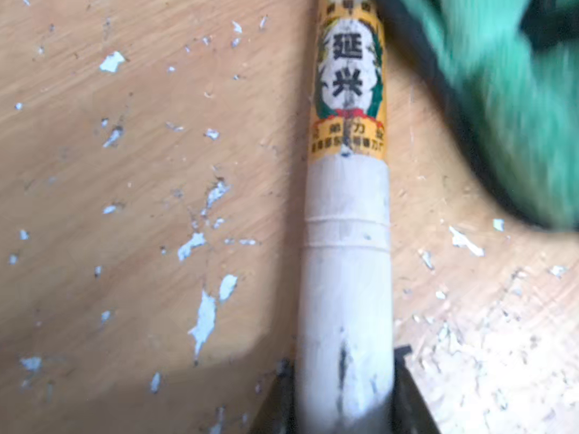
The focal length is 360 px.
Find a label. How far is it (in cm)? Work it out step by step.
Position in the image: (350, 111)
Endpoints: (315, 63), (383, 63)
Size in the image = 383 - 315 = 68 px
Actual size: about 2.1 cm
Distance = focal length * actual size / size in the image = 360 * 2.1 / 68 = 11.1 cm
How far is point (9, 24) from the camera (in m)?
0.116
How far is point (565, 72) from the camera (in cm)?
9.9
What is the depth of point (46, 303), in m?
0.098
